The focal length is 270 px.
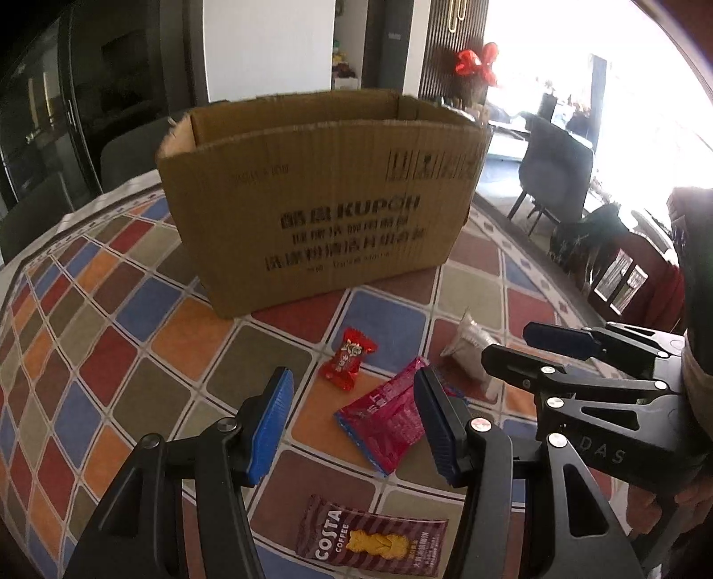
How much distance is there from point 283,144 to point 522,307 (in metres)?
0.27

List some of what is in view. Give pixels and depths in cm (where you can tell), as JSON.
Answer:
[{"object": "white packet", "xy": [468, 356], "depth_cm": 19.0}, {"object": "pink snack packet", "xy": [387, 421], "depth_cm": 16.4}, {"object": "Costa Coffee packet", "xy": [374, 535], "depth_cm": 12.2}, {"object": "open cardboard box", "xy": [321, 196], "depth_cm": 15.9}, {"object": "checkered tablecloth", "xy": [111, 338]}, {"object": "small red candy", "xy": [350, 358], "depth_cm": 19.2}]

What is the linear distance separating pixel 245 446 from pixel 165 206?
422 millimetres

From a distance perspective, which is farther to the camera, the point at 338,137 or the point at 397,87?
the point at 397,87

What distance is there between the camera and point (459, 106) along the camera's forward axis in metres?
1.91

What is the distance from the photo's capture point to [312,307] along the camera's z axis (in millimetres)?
235

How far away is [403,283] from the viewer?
25.9cm

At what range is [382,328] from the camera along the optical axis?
22.7cm

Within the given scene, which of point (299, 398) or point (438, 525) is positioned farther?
point (299, 398)

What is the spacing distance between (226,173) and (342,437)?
0.18m

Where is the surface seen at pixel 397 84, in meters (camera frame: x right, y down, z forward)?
(0.466, -2.289, 2.175)

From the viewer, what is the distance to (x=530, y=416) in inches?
7.05

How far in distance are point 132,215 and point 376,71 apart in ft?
11.15

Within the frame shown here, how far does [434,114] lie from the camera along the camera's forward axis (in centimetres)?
21.2

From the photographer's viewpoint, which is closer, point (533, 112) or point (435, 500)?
point (435, 500)

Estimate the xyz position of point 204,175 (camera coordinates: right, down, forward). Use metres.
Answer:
(-0.079, -0.068, 0.119)

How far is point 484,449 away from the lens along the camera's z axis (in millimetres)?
62

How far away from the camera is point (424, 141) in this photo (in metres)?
0.15
